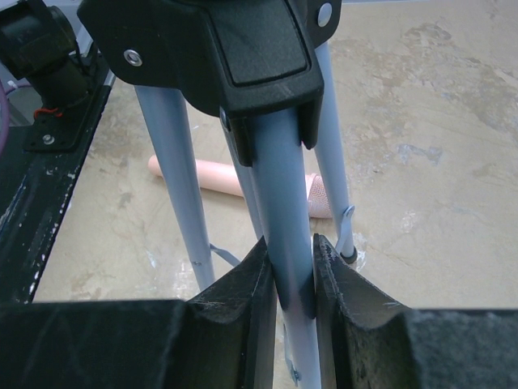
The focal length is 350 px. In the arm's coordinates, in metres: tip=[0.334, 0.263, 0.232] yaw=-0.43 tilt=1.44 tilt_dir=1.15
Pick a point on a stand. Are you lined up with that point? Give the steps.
Stand: pixel (285, 162)
Where the gripper would land if lowered vertically: (294, 261)
Offset right in the picture ≈ 0.001 m
Offset up in the picture ≈ -0.006 m (measured in the arm's xy plane; from this camera angle, the point appears above the landing spot)
Picture right, in the arm's axes = (cos(yaw), sin(yaw)) = (cos(-0.43), sin(-0.43)) = (0.909, -0.417)
Picture up, in the arm's axes = (-sin(yaw), cos(yaw)) = (0.417, 0.909)
Move = offset right × picture right + offset up × picture up = 0.001 × (0.909, -0.417) + (-0.006) × (0.417, 0.909) = (-0.002, -0.006) m
Target = tip + move = (0.334, 0.263) + (-0.002, -0.006) = (0.332, 0.257) m
Length of the move = √((-0.002)² + (-0.006)²) = 0.006 m
Lined up (within 0.02 m)? 0.006 < 0.02, so yes
